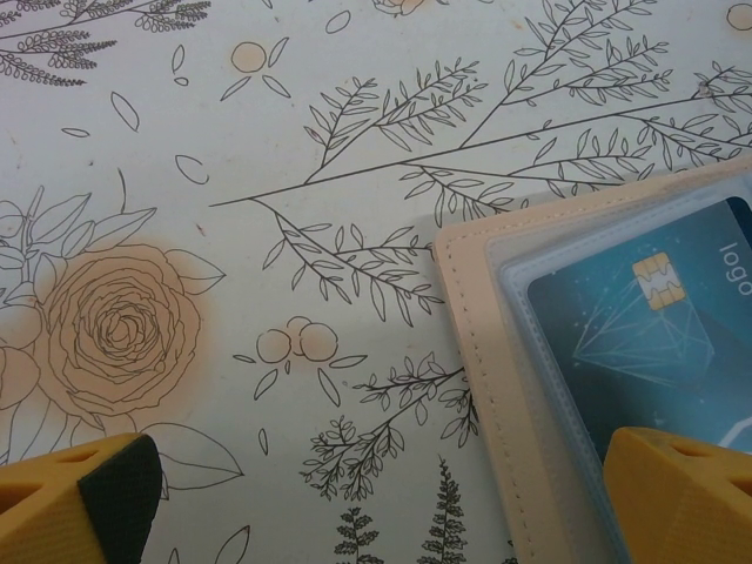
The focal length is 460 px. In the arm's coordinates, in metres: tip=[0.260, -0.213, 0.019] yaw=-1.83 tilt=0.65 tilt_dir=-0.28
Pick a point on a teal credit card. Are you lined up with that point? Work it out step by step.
Teal credit card: pixel (646, 320)
Where the gripper would land, going straight down: (379, 445)
Offset right in the picture ≈ 0.058 m
Offset up in the picture ≈ 0.027 m
Picture right, in the arm's axes = (cos(yaw), sin(yaw)) = (cos(-1.83), sin(-1.83)) = (-0.256, -0.967)
Picture up, in the arm's axes = (-sin(yaw), cos(yaw)) = (0.967, -0.256)
Move = offset right × picture right + offset up × picture up = 0.058 × (-0.256, -0.967) + 0.027 × (0.967, -0.256) = (0.011, -0.063) m
New position = tip + move = (0.260, -0.213) + (0.011, -0.063) = (0.271, -0.276) m
Length of the move = √(0.011² + (-0.063)²) = 0.064 m
Lined up (within 0.02 m)? 0.064 ≥ 0.02, so no
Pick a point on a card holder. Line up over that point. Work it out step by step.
Card holder: pixel (557, 523)
Where the gripper would land, going straight down: (379, 445)
Offset right in the picture ≈ 0.040 m
Offset up in the picture ≈ -0.017 m
Picture right, in the arm's axes = (cos(yaw), sin(yaw)) = (cos(-1.83), sin(-1.83)) = (-0.256, -0.967)
Picture up, in the arm's axes = (-sin(yaw), cos(yaw)) = (0.967, -0.256)
Move = offset right × picture right + offset up × picture up = 0.040 × (-0.256, -0.967) + (-0.017) × (0.967, -0.256) = (-0.027, -0.034) m
New position = tip + move = (0.260, -0.213) + (-0.027, -0.034) = (0.233, -0.247) m
Length of the move = √((-0.027)² + (-0.034)²) = 0.043 m
Lined up before the move (within 0.02 m)? 0.043 ≥ 0.02, so no
